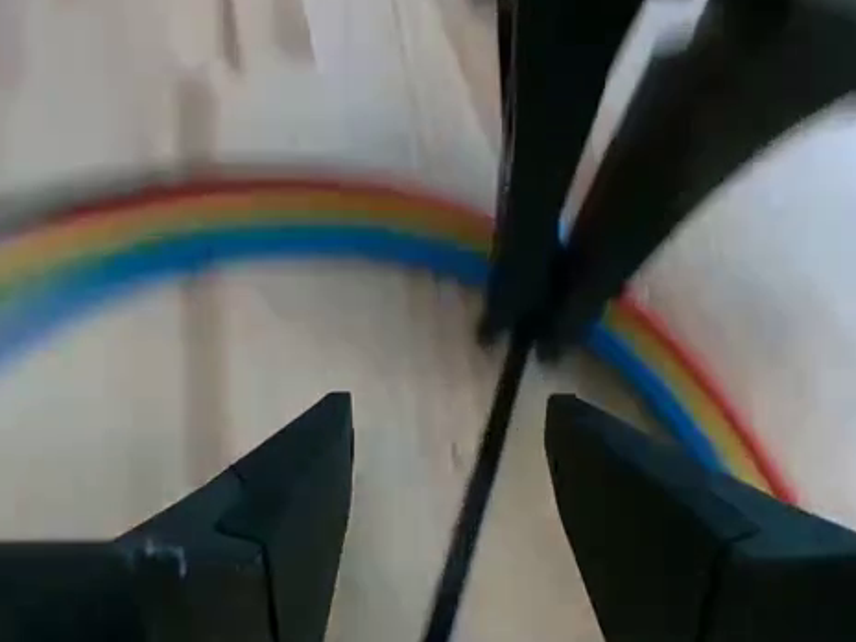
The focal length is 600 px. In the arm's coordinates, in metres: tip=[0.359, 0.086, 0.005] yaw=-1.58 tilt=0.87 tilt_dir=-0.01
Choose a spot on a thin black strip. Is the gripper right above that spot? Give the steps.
Thin black strip: pixel (449, 591)
Spot straight below the gripper: (449, 453)
Offset right in the picture ≈ -0.001 m
Offset up in the picture ≈ -0.027 m
Picture right, in the arm's axes = (cos(yaw), sin(yaw)) = (cos(-1.58), sin(-1.58)) = (-0.009, -1.000)
Picture up, in the arm's axes = (-sin(yaw), cos(yaw)) = (1.000, -0.009)
Move = offset right × picture right + offset up × picture up = -0.001 × (-0.009, -1.000) + (-0.027) × (1.000, -0.009) = (-0.027, 0.001) m
Target = tip + move = (0.359, 0.086) + (-0.027, 0.001) = (0.332, 0.087) m
Length of the move = √((-0.027)² + 0.001²) = 0.027 m
Lined up (within 0.02 m)? 0.027 ≥ 0.02, so no
